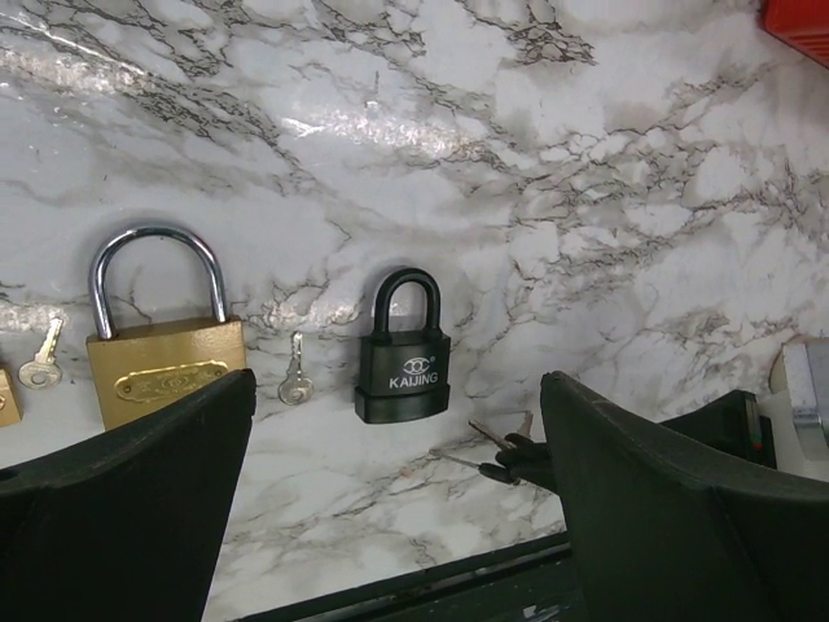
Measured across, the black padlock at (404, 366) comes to 0.054 m.
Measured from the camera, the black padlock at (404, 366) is 0.289 m away.
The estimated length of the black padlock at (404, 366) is 0.089 m.
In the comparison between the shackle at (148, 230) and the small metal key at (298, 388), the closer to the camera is the shackle.
